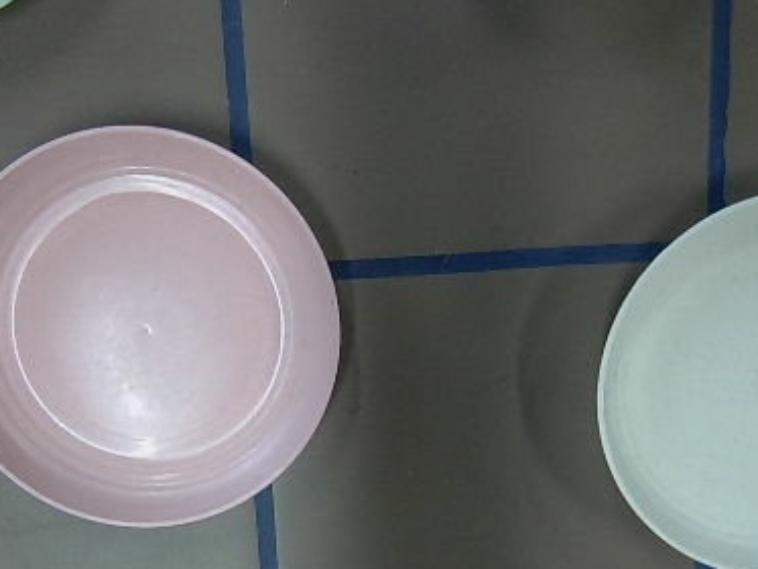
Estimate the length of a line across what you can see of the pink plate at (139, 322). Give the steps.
Actual size ≈ 20.4 cm
Opposite edges: (137, 129), (137, 525)
Size in the image = 525 − 129 = 396 px
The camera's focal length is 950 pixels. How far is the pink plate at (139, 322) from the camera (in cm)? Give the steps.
Distance from the camera = focal length × actual size ÷ size in the image = 950 × 20.4 ÷ 396 = 48.9 cm
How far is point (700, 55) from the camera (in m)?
0.47
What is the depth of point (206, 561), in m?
0.53
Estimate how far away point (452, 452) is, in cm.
51.8
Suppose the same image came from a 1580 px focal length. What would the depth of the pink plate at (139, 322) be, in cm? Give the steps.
Distance from the camera = focal length × actual size ÷ size in the image = 1580 × 20.4 ÷ 396 = 81.4 cm
